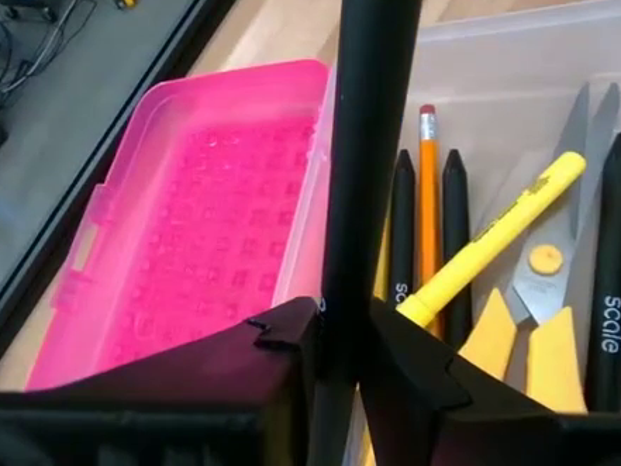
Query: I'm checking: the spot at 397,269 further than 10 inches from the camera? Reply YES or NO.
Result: NO
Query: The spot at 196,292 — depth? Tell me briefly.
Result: Close to 9.2 inches.
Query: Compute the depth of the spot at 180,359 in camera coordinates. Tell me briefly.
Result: About 2.4 inches.
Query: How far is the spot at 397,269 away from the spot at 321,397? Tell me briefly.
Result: approx 3.8 inches
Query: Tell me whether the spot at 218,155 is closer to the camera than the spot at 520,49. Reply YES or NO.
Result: NO
